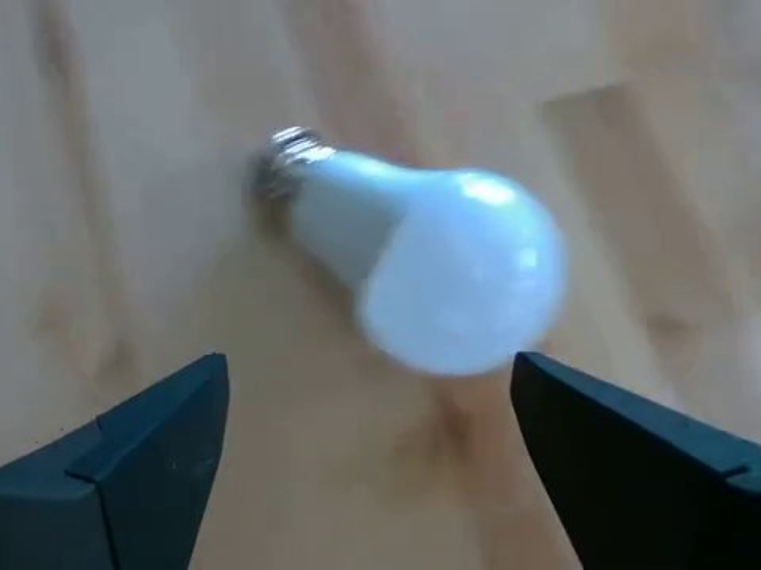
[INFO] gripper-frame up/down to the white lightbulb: 1.7 centimetres up.
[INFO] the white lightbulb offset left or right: 1.5 centimetres to the right.
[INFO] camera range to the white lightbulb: 12.7 centimetres.
